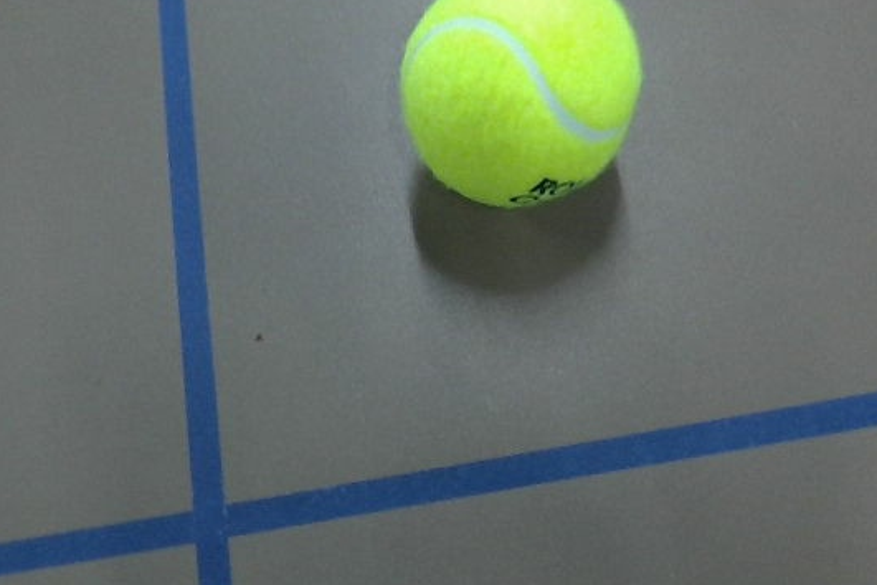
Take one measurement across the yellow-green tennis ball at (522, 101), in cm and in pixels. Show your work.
Actual size ≈ 6.5 cm
Edge pixels: (403, 101), (636, 101)
Apparent size = 636 − 403 = 233 px
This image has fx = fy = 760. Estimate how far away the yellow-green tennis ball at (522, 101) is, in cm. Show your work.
Distance from the camera = focal length × actual size / apparent size = 760 × 6.5 / 233 = 21.2 cm
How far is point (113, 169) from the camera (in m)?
0.27
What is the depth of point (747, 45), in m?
0.26
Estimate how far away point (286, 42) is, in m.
0.28
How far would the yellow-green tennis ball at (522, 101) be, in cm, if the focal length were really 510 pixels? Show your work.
Distance from the camera = focal length × actual size / apparent size = 510 × 6.5 / 233 = 14.2 cm
